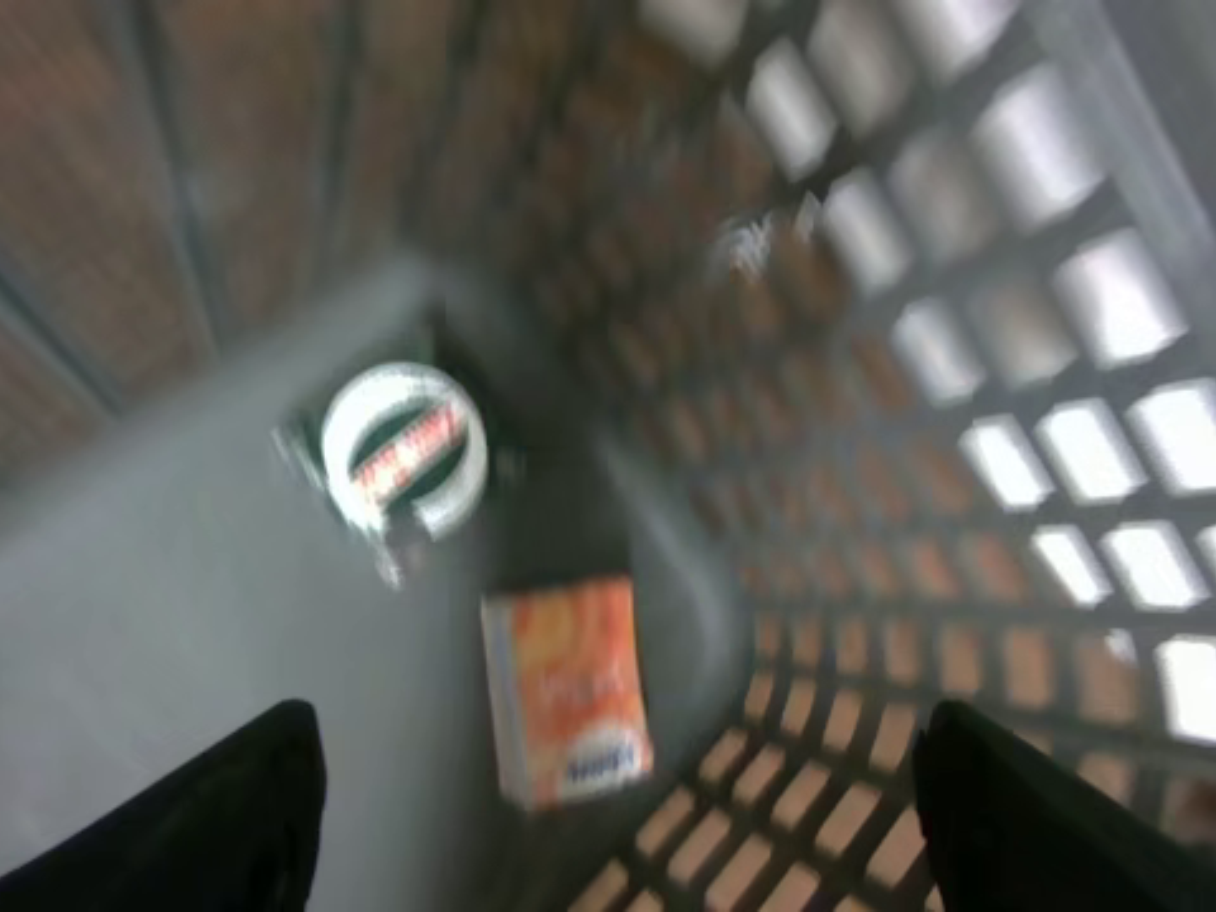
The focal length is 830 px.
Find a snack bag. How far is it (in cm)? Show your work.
Position in the image: (561, 632)
Edges: (554, 592), (580, 796)
Size in the image = sqrt((580 - 554)**2 + (796 - 592)**2) = 206 px
Physical size ~ 7.5 cm
Depth = focal length * physical size / size in the image = 830 * 7.5 / 206 = 30.2 cm
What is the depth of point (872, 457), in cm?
25.2
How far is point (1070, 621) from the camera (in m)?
0.234
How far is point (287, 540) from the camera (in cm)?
28.7
